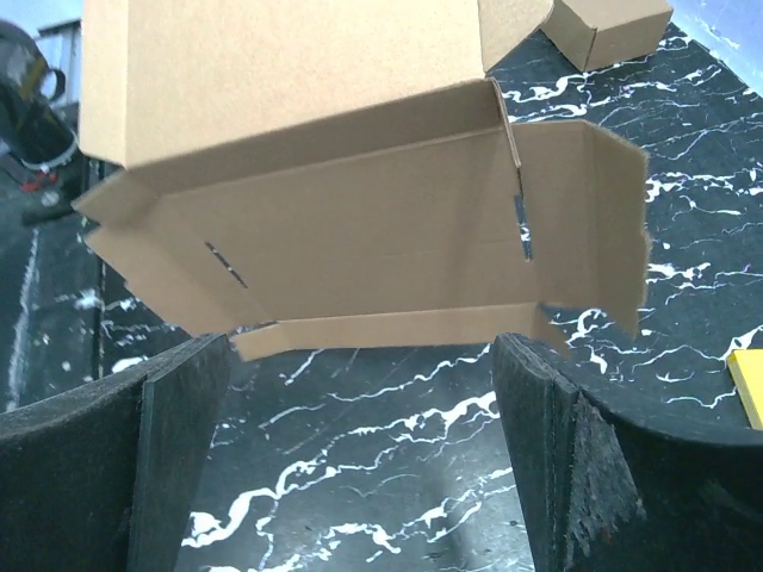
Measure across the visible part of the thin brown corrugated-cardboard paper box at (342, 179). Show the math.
Actual span ≈ 25.8 cm
Edges: (107, 179), (644, 179)
Span in pixels = 644 − 107 = 537 px
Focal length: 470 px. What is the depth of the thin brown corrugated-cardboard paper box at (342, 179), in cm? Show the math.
Depth = focal length × actual span / span in pixels = 470 × 25.8 / 537 = 22.6 cm
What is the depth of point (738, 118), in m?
0.476
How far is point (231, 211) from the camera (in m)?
0.271
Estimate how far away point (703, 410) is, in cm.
33.5
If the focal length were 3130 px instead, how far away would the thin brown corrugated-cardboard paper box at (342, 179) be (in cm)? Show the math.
Depth = focal length × actual span / span in pixels = 3130 × 25.8 / 537 = 150.4 cm
